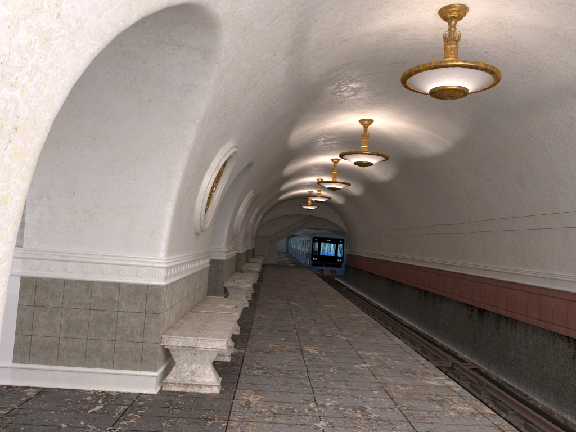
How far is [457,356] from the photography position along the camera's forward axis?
11601 mm

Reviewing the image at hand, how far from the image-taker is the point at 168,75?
3946mm

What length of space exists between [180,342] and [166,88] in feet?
7.45

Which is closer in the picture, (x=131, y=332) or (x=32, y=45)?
(x=32, y=45)

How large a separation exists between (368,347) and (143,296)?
3.83 m

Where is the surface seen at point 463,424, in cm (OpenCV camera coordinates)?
(148, 177, 423)

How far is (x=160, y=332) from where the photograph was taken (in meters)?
4.58

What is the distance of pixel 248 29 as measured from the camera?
3.79 meters

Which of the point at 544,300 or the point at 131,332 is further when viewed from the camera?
the point at 544,300

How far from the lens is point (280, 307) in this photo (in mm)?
10919

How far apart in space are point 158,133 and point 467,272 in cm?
925

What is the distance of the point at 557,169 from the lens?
24.1 ft

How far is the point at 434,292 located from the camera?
13882 mm

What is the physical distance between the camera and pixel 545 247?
27.3 ft

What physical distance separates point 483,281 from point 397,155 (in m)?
3.66

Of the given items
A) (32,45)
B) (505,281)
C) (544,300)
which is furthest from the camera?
(505,281)

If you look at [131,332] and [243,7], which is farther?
[131,332]

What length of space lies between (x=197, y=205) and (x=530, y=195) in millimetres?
5791

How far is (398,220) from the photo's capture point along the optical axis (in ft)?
56.6

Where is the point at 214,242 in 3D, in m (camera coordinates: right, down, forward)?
(-1.56, 0.57, 10.58)

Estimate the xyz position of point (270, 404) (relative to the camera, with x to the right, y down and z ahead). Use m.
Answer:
(-0.15, 1.67, 4.43)

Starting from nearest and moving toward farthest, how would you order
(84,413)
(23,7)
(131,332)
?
(23,7)
(84,413)
(131,332)

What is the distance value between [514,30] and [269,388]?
4.62 metres
